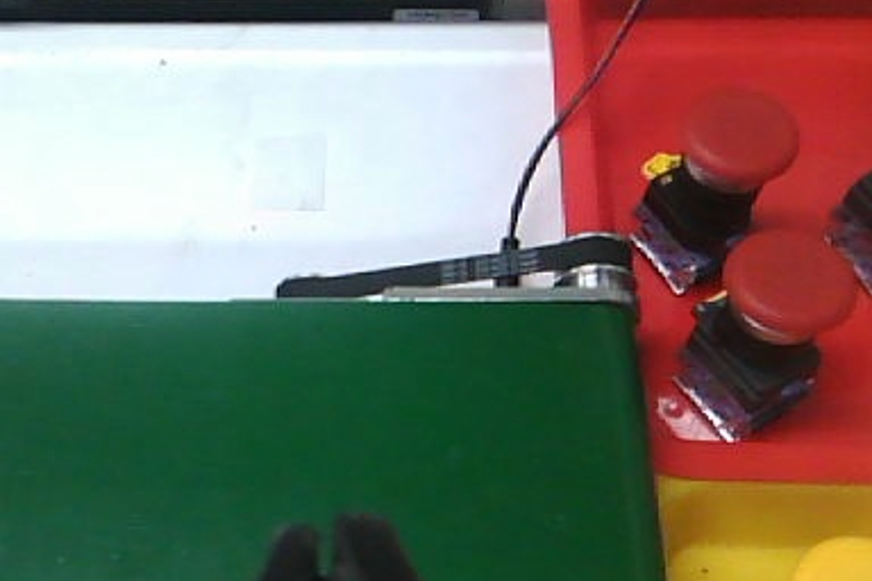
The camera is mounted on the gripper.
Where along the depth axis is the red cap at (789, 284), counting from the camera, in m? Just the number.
0.326

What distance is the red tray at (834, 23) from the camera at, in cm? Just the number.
48.2

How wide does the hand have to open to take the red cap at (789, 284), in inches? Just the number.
1.4

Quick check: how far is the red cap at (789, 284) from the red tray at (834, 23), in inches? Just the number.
8.3

